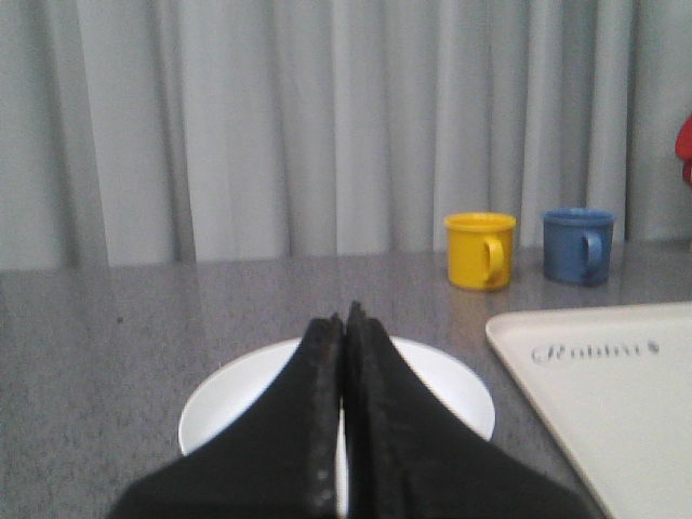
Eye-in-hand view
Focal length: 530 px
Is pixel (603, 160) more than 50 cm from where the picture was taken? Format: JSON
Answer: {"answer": true}
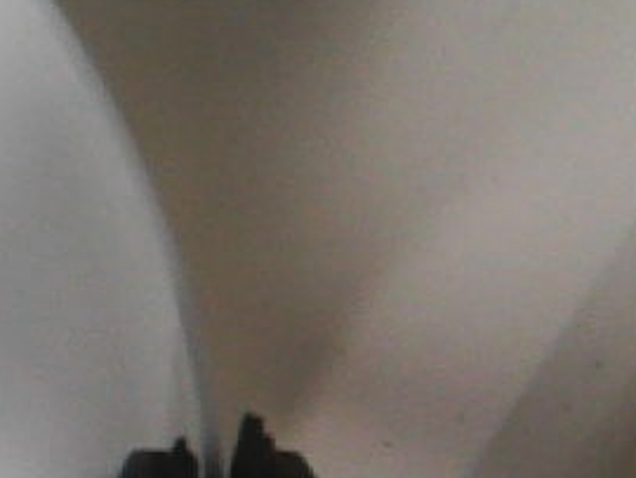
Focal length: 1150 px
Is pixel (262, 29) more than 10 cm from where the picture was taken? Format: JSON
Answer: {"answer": true}
